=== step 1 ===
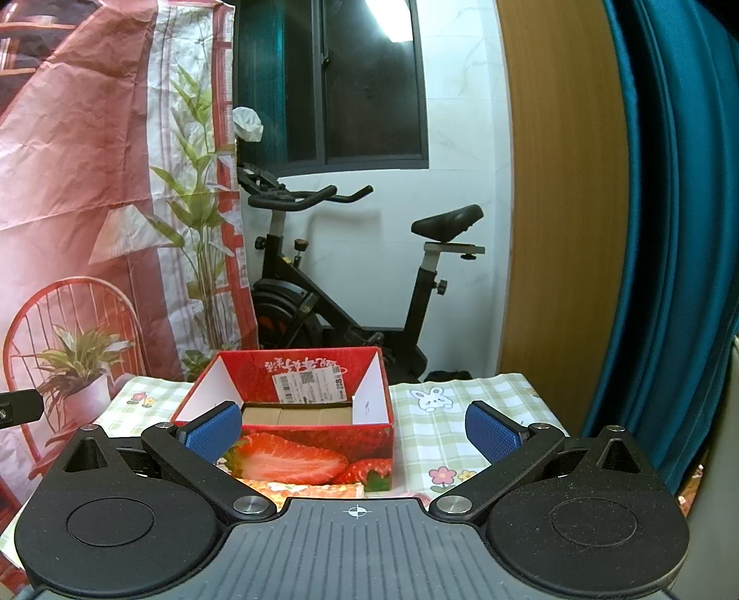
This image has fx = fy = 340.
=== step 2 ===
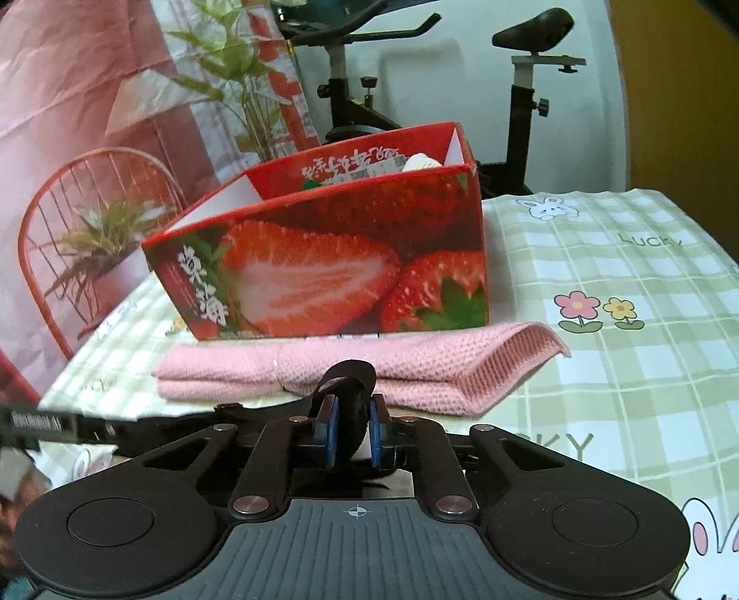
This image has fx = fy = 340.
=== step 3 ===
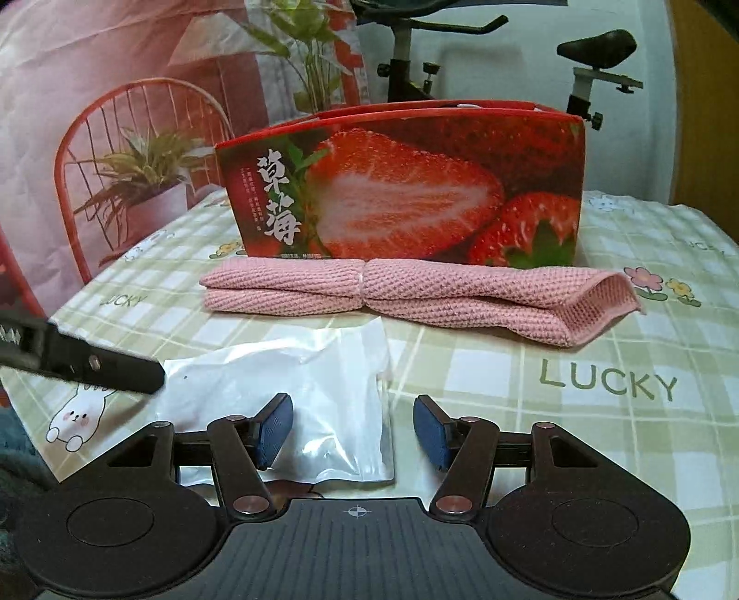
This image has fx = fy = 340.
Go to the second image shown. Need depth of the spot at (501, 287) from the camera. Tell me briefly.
Depth: 28.9 cm.
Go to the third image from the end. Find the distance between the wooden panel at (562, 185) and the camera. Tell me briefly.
About 62.3 cm.
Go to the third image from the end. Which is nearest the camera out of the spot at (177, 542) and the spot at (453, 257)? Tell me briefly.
The spot at (177, 542) is nearer.
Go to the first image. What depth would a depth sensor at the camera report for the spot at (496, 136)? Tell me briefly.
About 107.8 cm.
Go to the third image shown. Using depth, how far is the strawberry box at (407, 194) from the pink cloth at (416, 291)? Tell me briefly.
Estimated: 8.1 cm.
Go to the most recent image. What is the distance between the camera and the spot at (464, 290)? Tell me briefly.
The spot at (464, 290) sits about 20.0 cm away.
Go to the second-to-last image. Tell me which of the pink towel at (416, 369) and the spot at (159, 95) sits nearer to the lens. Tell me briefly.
The pink towel at (416, 369) is closer to the camera.
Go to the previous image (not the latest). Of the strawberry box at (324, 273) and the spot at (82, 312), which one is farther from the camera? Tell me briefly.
That's the spot at (82, 312).
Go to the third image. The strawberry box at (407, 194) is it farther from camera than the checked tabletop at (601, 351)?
yes
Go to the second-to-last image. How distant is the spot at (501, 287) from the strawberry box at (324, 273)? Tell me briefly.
15.9 cm
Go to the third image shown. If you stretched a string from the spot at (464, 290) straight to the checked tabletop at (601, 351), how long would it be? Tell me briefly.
9.7 cm
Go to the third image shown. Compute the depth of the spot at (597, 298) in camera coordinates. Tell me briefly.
Close to 18.3 cm.
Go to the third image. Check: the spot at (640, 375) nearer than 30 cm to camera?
yes
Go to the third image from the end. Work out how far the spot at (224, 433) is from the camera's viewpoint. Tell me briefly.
11.0 cm from the camera.
